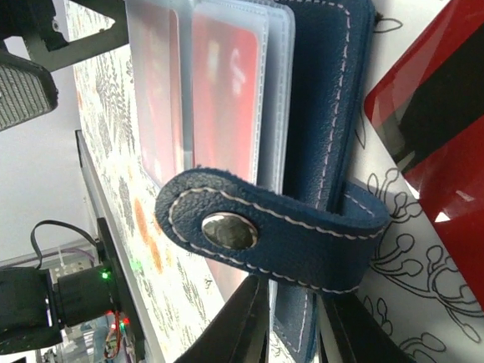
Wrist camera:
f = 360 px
Prompt: Estimate the distance from the fingertips to the leather located at x=335, y=12. Give it in inches.
Response: approx. 2.7 inches

Prompt: In 3D, how far are the fingertips from the navy card holder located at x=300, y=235? Give it in inches.
Response: approx. 1.6 inches

